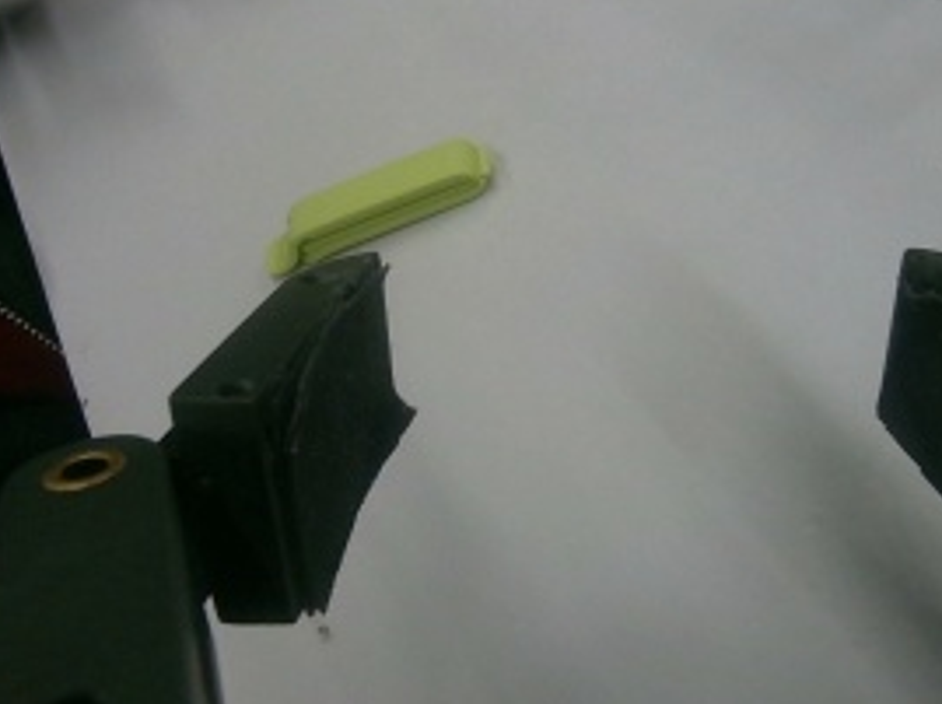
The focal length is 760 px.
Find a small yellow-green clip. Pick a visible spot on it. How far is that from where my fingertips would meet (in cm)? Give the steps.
Where the fingertips would meet: at (643, 362), depth ≈ 11.2 cm
Small yellow-green clip: at (432, 180), depth ≈ 18.5 cm
Ahead = object depth − fingertip depth = 18.5 − 11.2 = 7.3 cm
Right of the fingertips ≈ -4.6 cm
Down from the fingertips ≈ -4.0 cm
Total distance = √(ahead² + right² + down²) = √(7.3² + (-4.6)² + (-4.0)²) = 9.5 cm
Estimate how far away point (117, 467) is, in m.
0.07
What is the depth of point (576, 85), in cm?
20.1
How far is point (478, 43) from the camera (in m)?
0.22
